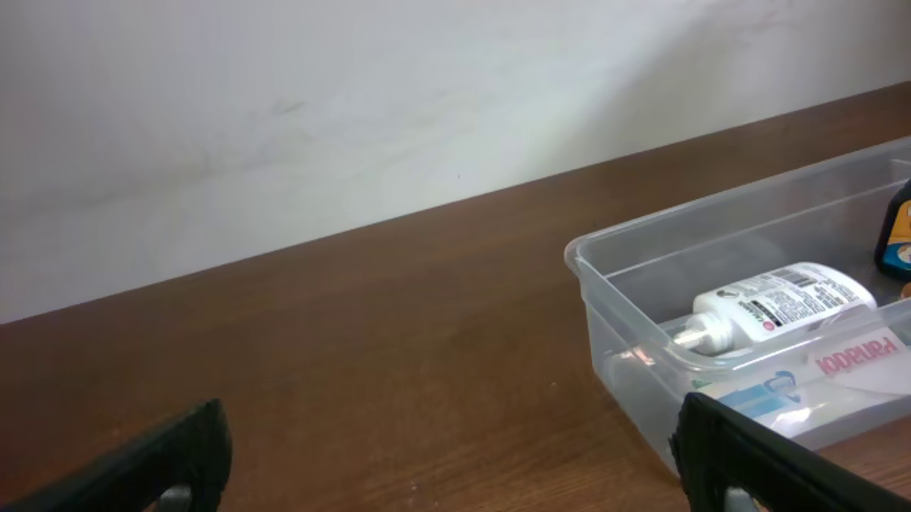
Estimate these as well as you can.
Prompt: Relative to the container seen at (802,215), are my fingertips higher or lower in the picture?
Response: lower

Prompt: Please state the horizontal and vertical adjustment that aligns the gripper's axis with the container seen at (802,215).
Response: right by 10.2 inches and down by 2.0 inches

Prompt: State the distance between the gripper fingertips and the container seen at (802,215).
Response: roughly 14.4 inches

